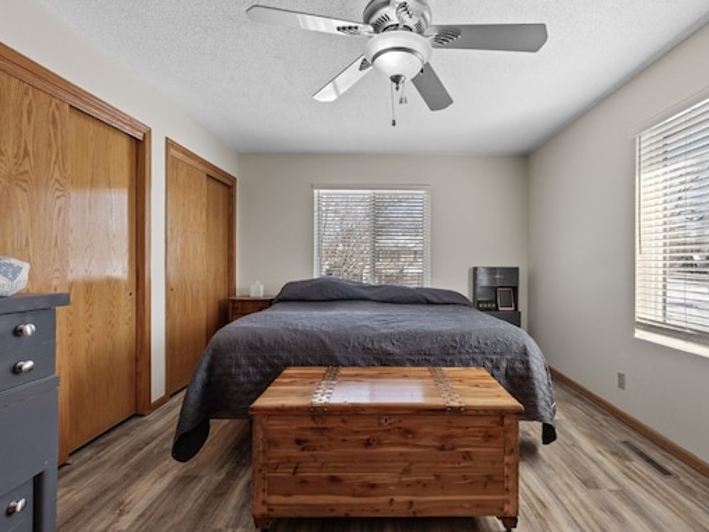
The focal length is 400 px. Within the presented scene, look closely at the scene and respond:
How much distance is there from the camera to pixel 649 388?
7.73 ft

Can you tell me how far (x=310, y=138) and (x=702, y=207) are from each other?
128 inches

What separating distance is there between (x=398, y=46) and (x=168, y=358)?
286cm

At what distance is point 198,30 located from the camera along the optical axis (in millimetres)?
2215

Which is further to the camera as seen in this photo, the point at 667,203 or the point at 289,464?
the point at 667,203

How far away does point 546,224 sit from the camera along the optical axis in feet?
13.1

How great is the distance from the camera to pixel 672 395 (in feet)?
7.11

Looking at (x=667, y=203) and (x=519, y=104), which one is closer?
(x=667, y=203)

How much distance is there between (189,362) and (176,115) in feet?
6.87

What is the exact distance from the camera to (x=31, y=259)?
6.94 feet

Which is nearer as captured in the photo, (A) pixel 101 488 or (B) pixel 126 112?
(A) pixel 101 488

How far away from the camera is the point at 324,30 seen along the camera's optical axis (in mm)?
1646

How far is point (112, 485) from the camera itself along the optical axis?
207cm

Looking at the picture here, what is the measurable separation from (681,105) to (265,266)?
3.99 m

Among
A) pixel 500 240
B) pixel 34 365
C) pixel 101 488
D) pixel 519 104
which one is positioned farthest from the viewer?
pixel 500 240

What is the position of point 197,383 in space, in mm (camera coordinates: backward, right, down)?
(-2135, -795, 601)

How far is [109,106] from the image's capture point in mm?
2568

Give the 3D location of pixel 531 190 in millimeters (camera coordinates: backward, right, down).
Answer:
(-4389, 2026, -862)

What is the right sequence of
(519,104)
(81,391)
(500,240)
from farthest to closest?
(500,240) → (519,104) → (81,391)

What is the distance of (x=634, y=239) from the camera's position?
2.55 m

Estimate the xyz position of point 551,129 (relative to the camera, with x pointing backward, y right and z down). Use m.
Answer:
(-3.56, 1.85, -1.28)

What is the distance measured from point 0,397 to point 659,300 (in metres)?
3.07

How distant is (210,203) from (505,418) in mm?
3468
